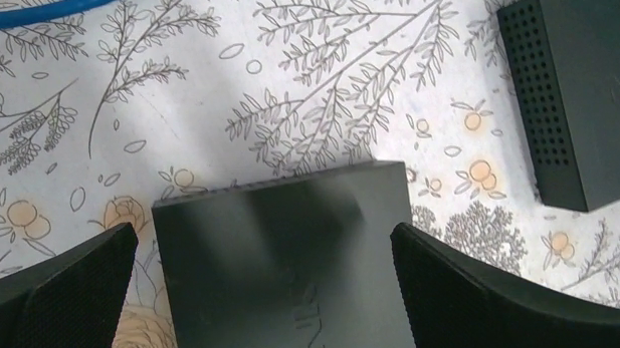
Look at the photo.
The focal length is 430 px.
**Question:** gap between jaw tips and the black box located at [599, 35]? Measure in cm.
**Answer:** 17.0

